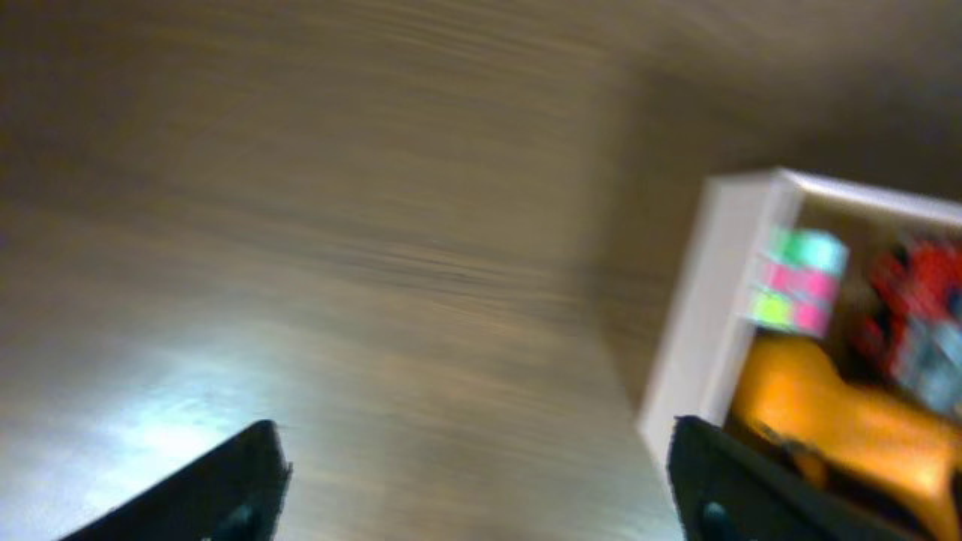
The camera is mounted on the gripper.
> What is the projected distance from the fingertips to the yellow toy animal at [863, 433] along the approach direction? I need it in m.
0.140 m
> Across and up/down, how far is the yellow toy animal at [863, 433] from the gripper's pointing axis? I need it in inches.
right 8.7 in; down 5.3 in
